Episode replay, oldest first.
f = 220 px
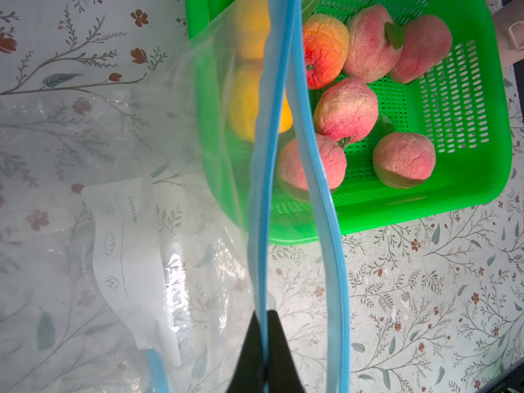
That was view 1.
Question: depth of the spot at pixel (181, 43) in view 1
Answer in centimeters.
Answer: ~24.9 centimeters

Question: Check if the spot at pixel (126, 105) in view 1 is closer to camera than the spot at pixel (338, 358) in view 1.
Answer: no

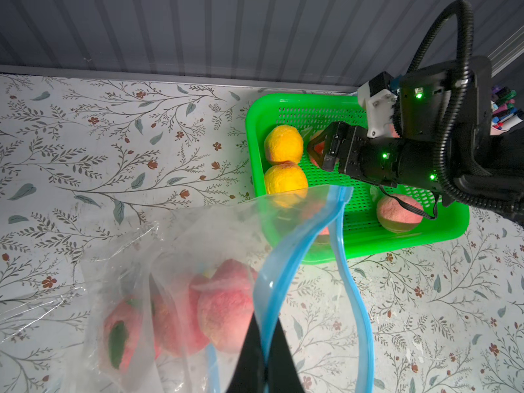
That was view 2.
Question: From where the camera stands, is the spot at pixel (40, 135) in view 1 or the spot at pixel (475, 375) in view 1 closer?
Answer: the spot at pixel (40, 135) in view 1

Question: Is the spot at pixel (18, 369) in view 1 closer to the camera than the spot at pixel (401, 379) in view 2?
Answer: yes

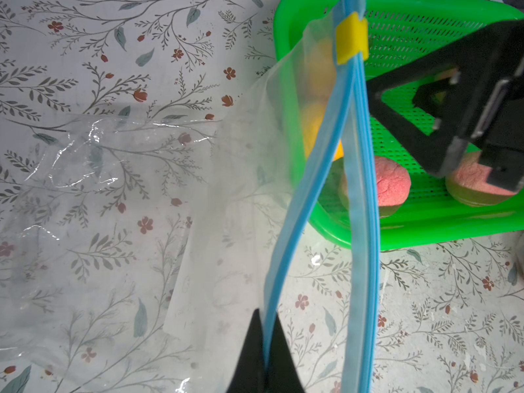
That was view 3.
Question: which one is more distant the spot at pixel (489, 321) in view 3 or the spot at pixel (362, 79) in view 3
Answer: the spot at pixel (489, 321) in view 3

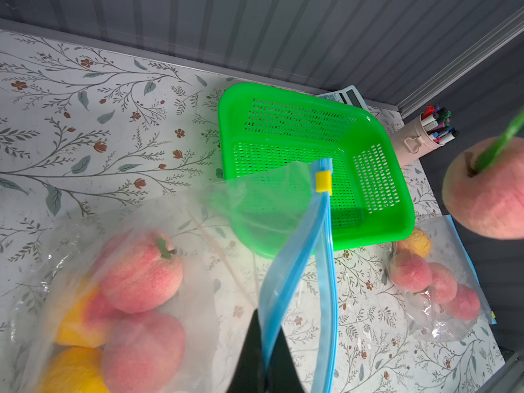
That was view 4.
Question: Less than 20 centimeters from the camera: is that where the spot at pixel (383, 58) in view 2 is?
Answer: no

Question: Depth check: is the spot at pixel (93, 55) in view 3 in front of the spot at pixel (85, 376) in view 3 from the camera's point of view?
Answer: no

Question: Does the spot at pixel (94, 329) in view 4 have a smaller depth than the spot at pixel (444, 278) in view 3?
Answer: yes

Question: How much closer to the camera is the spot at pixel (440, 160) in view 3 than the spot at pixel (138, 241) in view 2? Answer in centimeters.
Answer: 22.3 centimeters

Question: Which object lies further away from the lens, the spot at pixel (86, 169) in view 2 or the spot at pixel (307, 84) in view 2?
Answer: the spot at pixel (307, 84) in view 2

